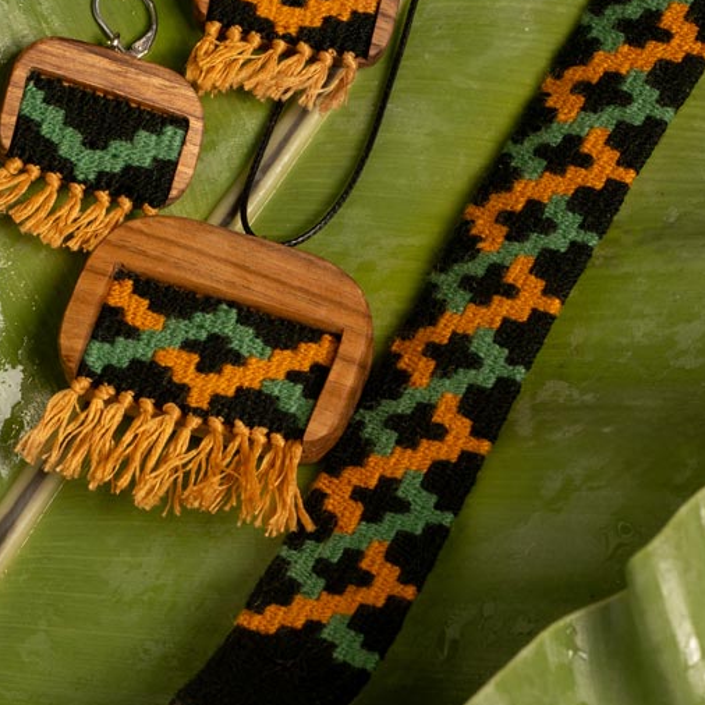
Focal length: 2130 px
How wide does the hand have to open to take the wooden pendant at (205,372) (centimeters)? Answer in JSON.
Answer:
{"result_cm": 4.9}
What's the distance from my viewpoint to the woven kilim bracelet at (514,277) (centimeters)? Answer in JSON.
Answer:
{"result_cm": 32.3}
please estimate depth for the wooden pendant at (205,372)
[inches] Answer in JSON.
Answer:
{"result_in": 12.4}
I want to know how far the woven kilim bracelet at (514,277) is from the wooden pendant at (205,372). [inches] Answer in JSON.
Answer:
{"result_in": 1.9}
